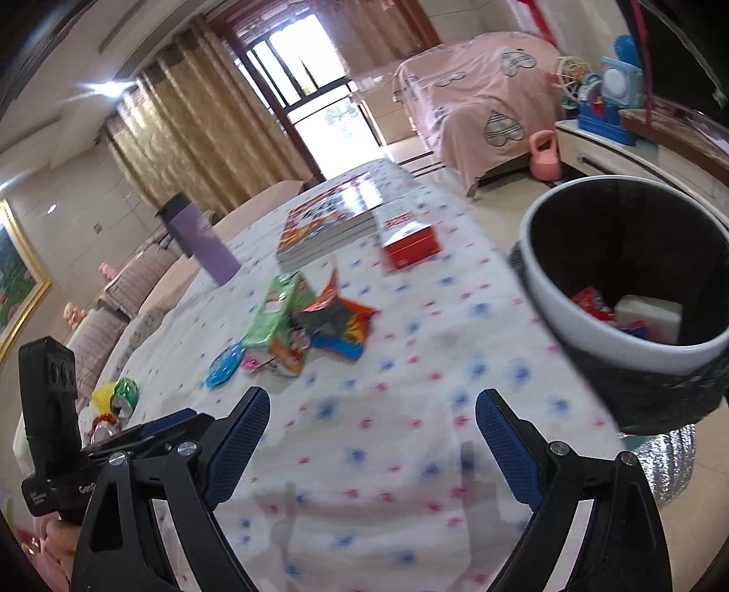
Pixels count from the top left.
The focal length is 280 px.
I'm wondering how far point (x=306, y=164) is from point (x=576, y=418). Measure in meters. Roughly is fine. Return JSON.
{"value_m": 2.4}
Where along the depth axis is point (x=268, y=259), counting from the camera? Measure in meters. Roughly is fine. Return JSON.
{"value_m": 0.4}
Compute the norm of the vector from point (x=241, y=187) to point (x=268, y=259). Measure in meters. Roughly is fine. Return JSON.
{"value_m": 2.1}
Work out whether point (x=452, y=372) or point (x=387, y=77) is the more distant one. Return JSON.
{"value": "point (x=387, y=77)"}
